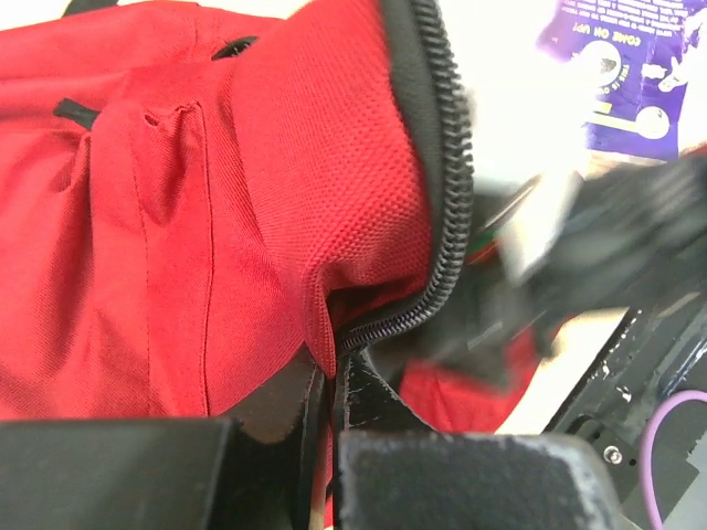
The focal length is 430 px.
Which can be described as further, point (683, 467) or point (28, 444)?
point (683, 467)

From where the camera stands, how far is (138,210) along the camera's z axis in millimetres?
225

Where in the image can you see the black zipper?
[447, 199]

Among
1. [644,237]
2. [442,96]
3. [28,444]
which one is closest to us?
[28,444]

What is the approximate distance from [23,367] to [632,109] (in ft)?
1.363

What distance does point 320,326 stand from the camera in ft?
0.337

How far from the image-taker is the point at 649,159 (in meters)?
0.307

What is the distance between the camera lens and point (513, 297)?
0.456 ft

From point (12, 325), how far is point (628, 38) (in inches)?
16.73

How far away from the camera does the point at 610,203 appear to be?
0.461 ft

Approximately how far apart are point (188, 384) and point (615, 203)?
20.4 cm

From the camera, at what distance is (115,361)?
0.750 feet

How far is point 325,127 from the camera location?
0.099m

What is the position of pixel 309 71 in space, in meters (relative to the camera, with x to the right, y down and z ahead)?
(-0.012, -0.048, 0.104)

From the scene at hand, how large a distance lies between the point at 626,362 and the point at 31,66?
452 millimetres

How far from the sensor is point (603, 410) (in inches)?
13.29

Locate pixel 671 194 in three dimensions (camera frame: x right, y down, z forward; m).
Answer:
(0.097, -0.023, 0.133)

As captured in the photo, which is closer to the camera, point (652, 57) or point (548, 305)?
point (548, 305)
